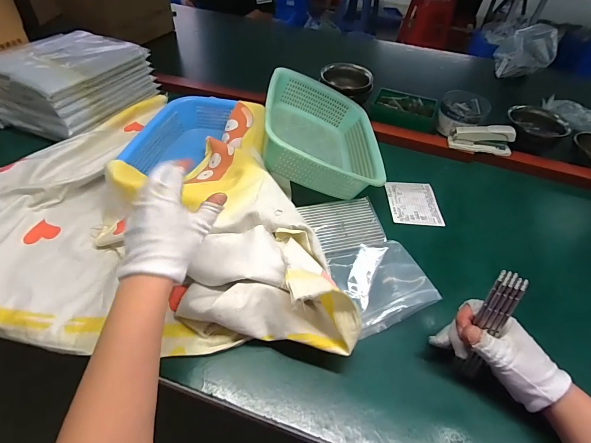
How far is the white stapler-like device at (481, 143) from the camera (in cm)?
70.7
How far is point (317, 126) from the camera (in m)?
0.61
